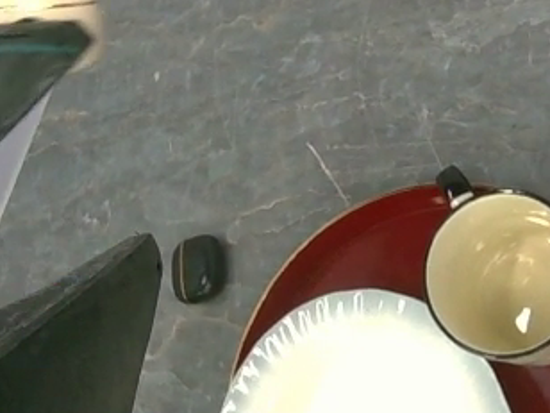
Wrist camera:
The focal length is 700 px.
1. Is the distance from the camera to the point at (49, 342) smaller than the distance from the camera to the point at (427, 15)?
yes
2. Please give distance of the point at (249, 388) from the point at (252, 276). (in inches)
4.0 inches
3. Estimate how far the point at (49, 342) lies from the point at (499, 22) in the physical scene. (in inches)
18.2 inches
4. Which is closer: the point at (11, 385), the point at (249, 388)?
the point at (11, 385)
